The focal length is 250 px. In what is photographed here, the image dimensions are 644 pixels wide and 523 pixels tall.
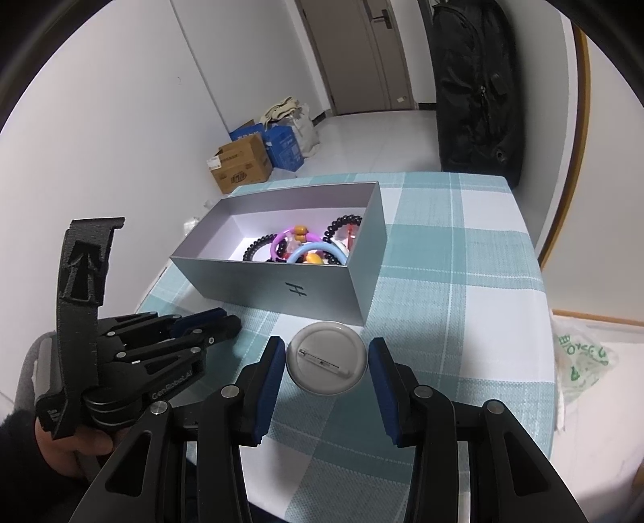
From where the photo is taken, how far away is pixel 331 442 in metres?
0.128

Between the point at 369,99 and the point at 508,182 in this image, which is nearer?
the point at 508,182

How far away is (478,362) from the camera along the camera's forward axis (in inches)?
5.26

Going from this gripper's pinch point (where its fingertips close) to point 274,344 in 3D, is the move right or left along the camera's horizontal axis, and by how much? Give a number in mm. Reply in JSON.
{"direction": "left", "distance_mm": 25}

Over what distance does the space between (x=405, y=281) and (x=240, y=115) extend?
1.562 meters

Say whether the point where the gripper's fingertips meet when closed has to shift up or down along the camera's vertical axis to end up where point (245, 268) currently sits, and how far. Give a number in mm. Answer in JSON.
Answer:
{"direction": "up", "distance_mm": 44}

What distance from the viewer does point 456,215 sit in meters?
0.228

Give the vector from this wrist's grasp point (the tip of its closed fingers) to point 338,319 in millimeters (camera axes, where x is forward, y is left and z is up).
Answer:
(51, -7, 7)

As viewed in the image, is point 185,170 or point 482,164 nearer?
point 482,164

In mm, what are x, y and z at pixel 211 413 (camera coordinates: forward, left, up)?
(62, 36, -41)

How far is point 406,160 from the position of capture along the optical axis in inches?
47.03

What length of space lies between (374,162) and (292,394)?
1.344 meters

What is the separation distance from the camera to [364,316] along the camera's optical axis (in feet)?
0.568

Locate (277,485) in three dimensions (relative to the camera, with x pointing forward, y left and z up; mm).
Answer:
(114, 32, -130)

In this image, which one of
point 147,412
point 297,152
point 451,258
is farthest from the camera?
point 297,152

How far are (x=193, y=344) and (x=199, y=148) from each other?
127.3cm

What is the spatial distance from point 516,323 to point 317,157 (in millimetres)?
1581

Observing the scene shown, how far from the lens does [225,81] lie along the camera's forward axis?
1.030 m

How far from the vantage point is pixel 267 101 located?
55.43 inches

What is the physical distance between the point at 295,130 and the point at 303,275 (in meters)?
1.492

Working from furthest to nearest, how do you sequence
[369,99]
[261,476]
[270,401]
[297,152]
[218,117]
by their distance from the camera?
1. [369,99]
2. [297,152]
3. [218,117]
4. [261,476]
5. [270,401]

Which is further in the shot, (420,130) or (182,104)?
(420,130)

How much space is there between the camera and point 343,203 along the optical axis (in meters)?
0.214

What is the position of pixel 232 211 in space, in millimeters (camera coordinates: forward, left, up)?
(267, 110, 79)

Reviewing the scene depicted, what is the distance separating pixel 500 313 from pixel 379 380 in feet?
0.397

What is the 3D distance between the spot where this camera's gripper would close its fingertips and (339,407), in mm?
47

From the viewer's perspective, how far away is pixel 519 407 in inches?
4.06
